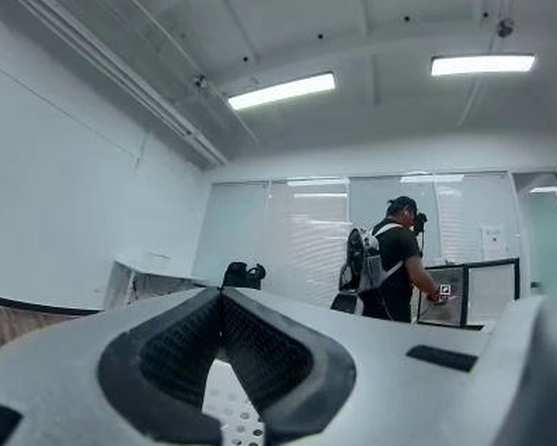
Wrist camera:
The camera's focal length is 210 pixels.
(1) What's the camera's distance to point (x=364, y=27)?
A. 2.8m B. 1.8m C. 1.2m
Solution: B. 1.8m
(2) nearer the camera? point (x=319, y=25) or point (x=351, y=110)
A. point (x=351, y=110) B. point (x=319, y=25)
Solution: B. point (x=319, y=25)
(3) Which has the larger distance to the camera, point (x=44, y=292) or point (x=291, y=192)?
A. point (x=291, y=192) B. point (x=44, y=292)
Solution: A. point (x=291, y=192)
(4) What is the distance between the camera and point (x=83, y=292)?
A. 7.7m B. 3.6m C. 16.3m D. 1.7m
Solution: D. 1.7m
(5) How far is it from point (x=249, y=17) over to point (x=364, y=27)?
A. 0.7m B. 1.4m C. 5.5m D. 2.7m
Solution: B. 1.4m
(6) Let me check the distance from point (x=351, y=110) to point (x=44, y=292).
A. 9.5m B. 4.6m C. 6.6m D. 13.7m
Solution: B. 4.6m
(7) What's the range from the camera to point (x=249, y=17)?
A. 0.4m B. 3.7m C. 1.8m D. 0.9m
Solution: C. 1.8m
